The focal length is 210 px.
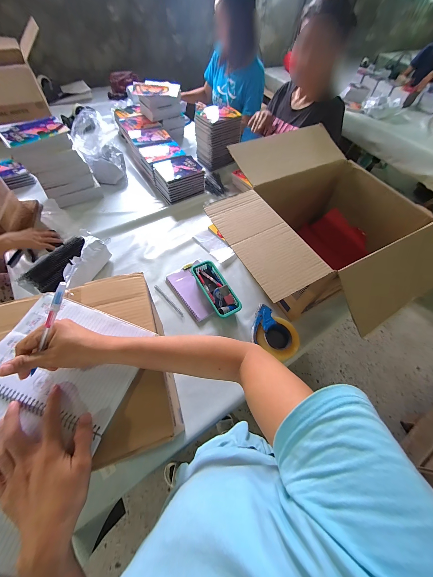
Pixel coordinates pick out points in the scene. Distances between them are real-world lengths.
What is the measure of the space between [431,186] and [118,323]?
2.768 metres

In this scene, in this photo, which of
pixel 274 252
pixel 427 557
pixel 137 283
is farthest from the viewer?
pixel 274 252

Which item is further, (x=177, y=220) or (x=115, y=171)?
(x=115, y=171)

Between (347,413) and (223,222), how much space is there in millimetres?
477

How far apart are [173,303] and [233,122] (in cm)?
109.1

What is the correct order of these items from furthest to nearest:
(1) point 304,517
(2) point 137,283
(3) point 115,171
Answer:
(3) point 115,171, (2) point 137,283, (1) point 304,517

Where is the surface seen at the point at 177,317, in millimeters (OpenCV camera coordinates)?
(-133, 101, 726)

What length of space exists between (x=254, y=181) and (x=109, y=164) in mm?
897

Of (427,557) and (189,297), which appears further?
(189,297)

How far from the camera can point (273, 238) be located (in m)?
0.523

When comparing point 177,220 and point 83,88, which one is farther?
point 83,88

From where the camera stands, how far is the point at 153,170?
1082mm

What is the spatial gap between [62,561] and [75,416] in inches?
5.23

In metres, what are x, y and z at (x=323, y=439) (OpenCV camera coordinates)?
(0.086, 0.121, 0.169)

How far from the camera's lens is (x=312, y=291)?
585mm

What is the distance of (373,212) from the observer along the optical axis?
77.5 centimetres

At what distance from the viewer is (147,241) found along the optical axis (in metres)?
0.938

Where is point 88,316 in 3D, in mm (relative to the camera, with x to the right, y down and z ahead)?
(-226, 50, 370)

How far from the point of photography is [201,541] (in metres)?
0.179

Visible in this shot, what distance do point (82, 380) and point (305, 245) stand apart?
0.521 meters

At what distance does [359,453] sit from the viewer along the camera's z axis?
15.1cm

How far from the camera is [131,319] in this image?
1.275ft

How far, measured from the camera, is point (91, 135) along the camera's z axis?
1.102m
